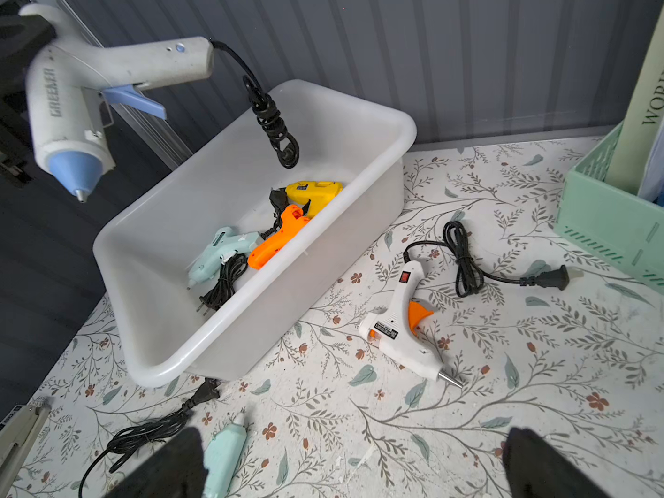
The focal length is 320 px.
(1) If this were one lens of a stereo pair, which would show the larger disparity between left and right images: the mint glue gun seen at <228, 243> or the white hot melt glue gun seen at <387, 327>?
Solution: The white hot melt glue gun.
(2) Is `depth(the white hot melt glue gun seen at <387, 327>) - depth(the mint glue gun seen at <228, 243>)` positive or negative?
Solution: Negative.
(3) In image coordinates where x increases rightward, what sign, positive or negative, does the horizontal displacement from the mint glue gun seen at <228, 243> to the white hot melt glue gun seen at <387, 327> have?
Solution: Positive.
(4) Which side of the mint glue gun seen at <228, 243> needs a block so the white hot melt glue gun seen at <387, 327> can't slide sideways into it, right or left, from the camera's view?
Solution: Right.
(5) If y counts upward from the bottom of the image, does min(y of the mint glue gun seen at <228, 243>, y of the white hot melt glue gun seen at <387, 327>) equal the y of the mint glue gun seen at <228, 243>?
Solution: No.
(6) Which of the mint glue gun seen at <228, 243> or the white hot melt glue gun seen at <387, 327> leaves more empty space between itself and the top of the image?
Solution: The white hot melt glue gun.
